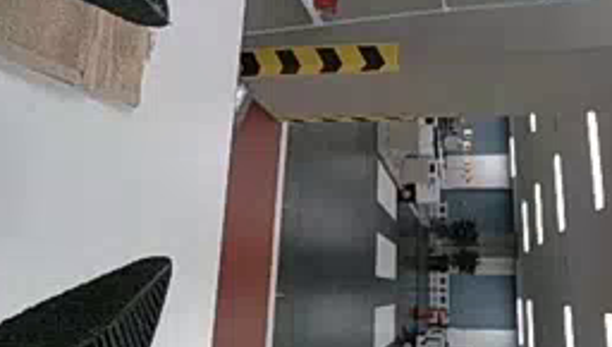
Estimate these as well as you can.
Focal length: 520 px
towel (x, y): column 32, row 22
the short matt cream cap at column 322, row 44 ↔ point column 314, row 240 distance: short matt cream cap not visible
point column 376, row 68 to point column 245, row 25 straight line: 0.64 m
